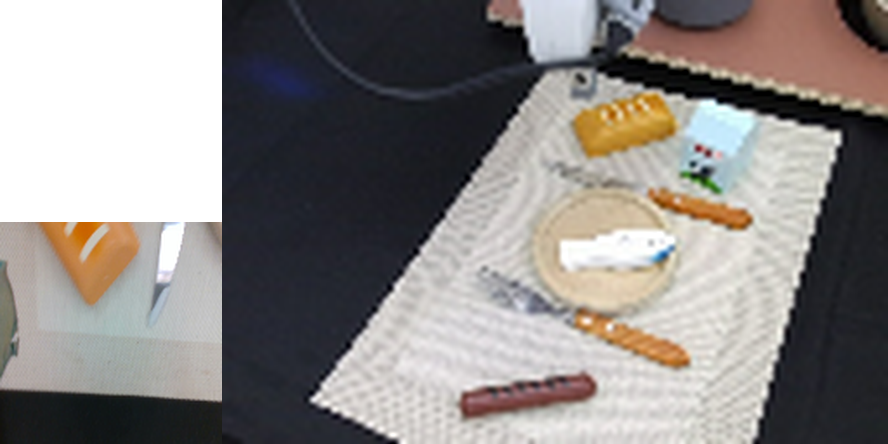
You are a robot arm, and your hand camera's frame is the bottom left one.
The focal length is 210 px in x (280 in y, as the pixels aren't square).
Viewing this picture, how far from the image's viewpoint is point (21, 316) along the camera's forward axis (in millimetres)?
197

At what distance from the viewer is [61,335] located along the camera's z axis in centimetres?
20.2

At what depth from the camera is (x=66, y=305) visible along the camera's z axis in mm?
195
